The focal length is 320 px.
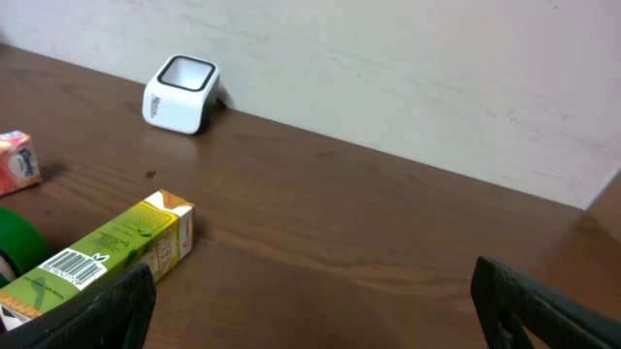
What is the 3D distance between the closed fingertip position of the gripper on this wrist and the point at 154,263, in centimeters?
19.7

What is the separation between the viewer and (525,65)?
53.1cm

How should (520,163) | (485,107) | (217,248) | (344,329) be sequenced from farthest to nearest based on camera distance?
(520,163)
(485,107)
(217,248)
(344,329)

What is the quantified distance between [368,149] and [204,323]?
1.481ft

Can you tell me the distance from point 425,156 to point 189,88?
452mm

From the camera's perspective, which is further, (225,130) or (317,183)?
(225,130)

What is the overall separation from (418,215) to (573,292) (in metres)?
0.209

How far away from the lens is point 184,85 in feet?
1.602

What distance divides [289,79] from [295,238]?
33.8 cm

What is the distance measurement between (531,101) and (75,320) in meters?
0.684

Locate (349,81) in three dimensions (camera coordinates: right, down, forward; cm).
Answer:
(7.7, -16.6, 57.4)

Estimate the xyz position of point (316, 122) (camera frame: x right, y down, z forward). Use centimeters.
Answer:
(1.8, -9.9, 61.7)

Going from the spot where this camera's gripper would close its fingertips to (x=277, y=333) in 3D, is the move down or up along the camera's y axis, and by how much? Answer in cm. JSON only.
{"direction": "down", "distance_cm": 9.5}

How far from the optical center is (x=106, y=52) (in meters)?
0.594

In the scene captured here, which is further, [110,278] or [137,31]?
[137,31]

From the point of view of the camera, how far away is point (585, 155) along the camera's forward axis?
0.593m

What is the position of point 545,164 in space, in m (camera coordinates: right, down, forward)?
(0.466, -0.017, 0.610)

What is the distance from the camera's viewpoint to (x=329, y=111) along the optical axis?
1.981ft

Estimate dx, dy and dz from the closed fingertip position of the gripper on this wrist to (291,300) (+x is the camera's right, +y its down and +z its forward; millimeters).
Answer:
(-14, 80, 189)

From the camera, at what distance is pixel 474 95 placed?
1.844 feet

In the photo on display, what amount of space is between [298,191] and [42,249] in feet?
0.913

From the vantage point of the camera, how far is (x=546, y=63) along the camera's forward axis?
52.6cm

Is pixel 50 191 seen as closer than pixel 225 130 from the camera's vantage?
Yes

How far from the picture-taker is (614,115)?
55.5 centimetres

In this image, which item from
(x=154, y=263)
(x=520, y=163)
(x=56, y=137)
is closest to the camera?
(x=154, y=263)

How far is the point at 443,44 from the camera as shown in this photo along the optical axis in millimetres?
528

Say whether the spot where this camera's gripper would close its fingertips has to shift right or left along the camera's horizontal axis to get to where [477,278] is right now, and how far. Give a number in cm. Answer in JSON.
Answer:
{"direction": "right", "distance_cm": 5.1}
